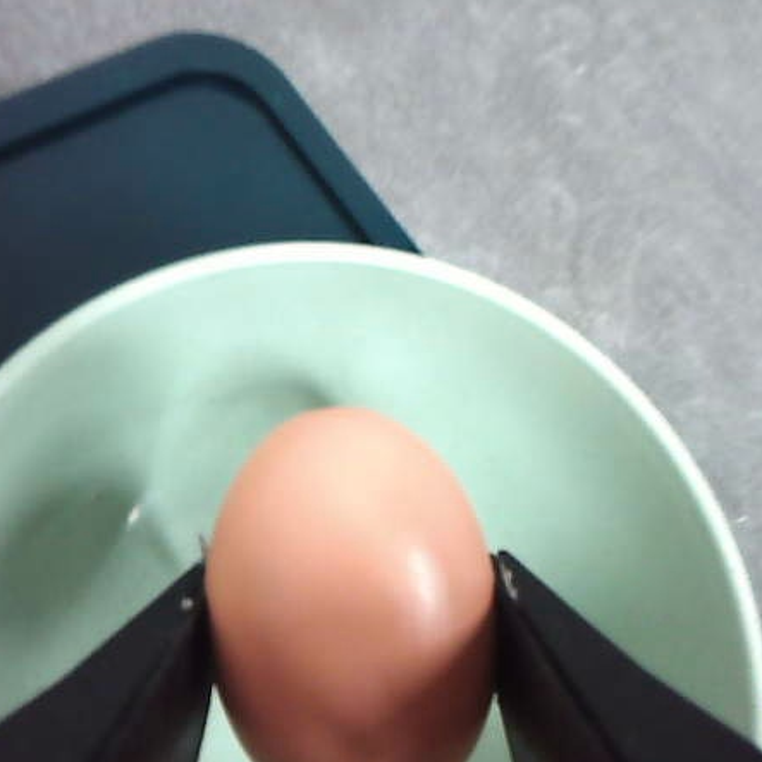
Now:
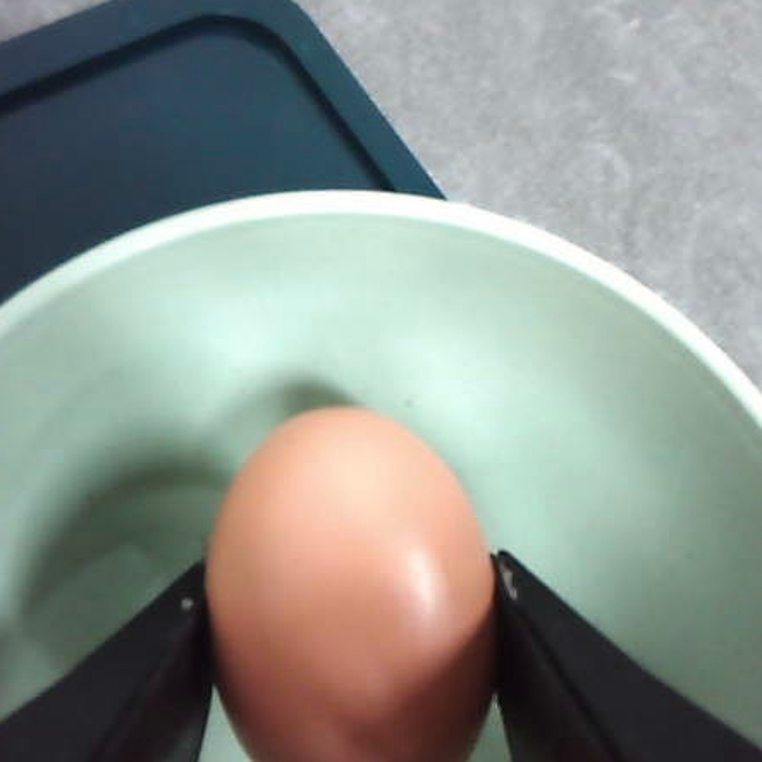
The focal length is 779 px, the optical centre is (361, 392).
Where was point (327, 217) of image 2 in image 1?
[290, 258]
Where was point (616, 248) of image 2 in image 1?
[563, 275]
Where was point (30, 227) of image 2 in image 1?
[30, 265]
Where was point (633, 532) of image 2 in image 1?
[565, 528]
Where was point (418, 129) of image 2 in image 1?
[382, 170]
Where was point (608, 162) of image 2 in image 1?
[555, 197]
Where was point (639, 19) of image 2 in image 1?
[585, 66]
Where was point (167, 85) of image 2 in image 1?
[153, 134]
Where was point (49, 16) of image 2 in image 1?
[45, 72]
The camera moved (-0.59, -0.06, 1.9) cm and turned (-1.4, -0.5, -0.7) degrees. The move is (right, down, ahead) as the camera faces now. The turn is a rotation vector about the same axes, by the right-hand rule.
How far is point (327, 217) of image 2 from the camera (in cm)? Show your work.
In image 1: (290, 258)
Lens distortion: small
With the camera's turn undone = (290, 258) rotated by (1.4, 0.5, 0.7) degrees = (298, 238)
Disparity in x = 298 - 327 = -29 px
Pixels from centre = 298 - 361 = -63 px
Depth = (focal length * move right - pixels from centre * move ahead) / disparity = (779 * (-0.59) - (-63) * 1.9) / (-29) = (-459.61 - (-119.7)) / (-29) = -339.91 / (-29) = 11.7 cm
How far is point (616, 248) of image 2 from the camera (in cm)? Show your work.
In image 1: (563, 275)
Lens distortion: small
With the camera's turn undone = (563, 275) rotated by (1.4, 0.5, 0.7) degrees = (573, 258)
Disparity in x = 573 - 616 = -43 px
Pixels from centre = 573 - 361 = 212 px
Depth = (focal length * move right - pixels from centre * move ahead) / disparity = (779 * (-0.59) - 212 * 1.9) / (-43) = (-459.61 - 402.8) / (-43) = -862.41 / (-43) = 20.1 cm
